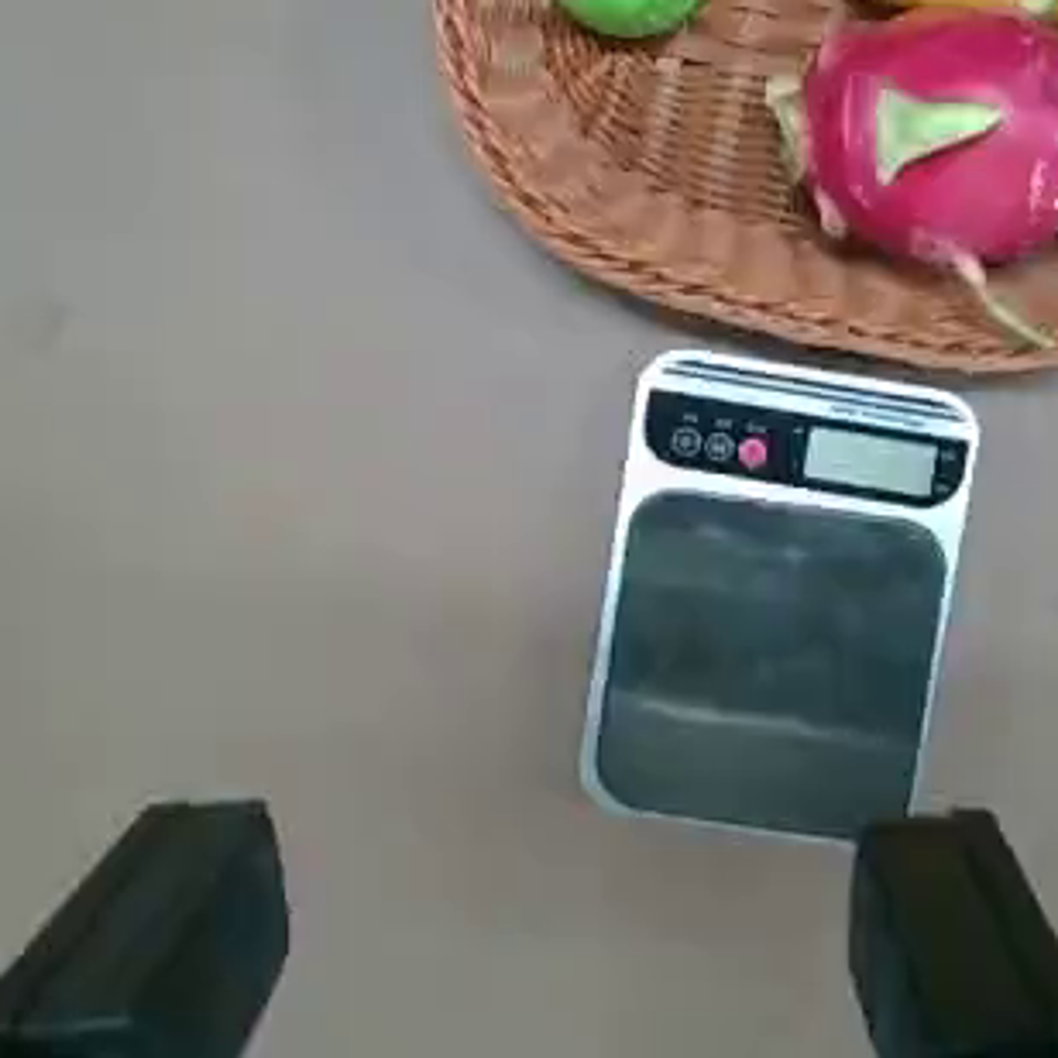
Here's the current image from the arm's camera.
breadth of the scale = 0.145 m
estimated depth of the scale = 0.574 m
distance the scale @ (x=798, y=499) to the basket @ (x=630, y=149) = 0.169 m
